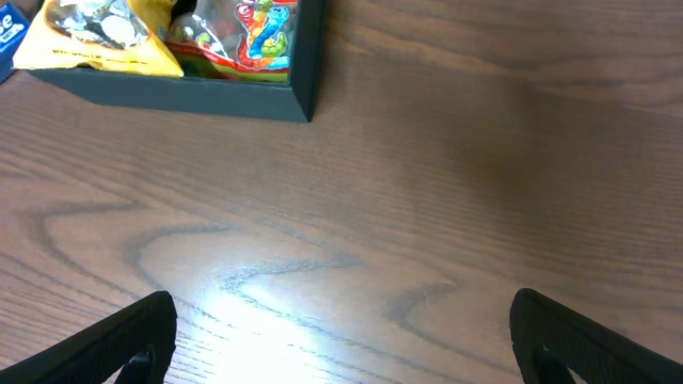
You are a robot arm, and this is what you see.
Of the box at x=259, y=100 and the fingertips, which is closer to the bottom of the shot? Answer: The fingertips.
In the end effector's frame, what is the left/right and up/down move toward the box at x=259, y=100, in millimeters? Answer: Left by 60 mm / up by 25 mm.
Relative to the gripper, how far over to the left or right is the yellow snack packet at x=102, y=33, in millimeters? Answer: Left by 166 mm.
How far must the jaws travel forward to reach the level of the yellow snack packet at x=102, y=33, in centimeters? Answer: Approximately 19.1 cm.
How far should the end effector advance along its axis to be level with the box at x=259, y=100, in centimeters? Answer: Approximately 19.0 cm.
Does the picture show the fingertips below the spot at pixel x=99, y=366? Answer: No.
